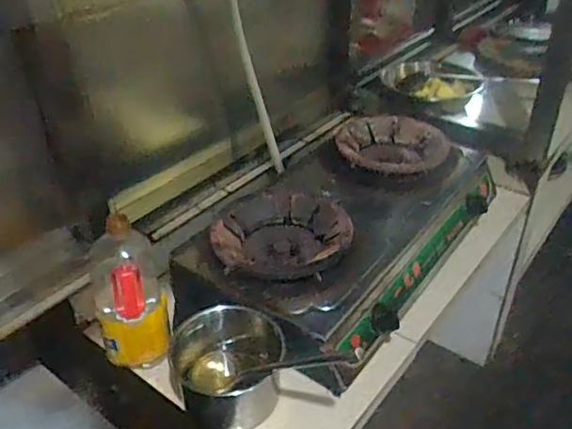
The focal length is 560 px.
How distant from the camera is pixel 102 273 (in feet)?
2.83

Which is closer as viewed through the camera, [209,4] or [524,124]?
[209,4]

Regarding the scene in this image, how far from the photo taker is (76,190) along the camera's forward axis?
40.13 inches

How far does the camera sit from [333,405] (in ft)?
3.02

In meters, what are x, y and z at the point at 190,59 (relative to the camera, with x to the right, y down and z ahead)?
(-0.190, -0.308, 1.111)

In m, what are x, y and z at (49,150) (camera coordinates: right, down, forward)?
(-0.413, -0.112, 0.975)

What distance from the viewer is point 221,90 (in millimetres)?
1174

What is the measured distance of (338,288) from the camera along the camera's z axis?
0.94 metres

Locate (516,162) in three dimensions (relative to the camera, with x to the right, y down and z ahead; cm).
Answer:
(54.5, -12.3, 131.9)

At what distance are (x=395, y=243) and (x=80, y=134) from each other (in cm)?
60.7

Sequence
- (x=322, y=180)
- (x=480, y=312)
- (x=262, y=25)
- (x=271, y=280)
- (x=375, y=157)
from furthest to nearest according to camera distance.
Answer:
(x=480, y=312)
(x=262, y=25)
(x=375, y=157)
(x=322, y=180)
(x=271, y=280)

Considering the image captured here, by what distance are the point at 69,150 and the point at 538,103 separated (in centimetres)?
98.2

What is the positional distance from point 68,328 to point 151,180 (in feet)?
1.07

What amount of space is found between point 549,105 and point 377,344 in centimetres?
67.8

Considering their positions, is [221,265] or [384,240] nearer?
[221,265]

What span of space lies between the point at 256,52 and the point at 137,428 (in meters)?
0.96

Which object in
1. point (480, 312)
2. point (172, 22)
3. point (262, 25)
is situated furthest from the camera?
point (480, 312)

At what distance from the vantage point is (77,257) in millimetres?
1046

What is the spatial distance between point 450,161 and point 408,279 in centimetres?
32.9

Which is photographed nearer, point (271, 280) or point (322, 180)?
point (271, 280)

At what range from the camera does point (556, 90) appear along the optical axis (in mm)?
1186

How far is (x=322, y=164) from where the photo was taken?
120.4 cm

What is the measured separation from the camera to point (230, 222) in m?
1.04
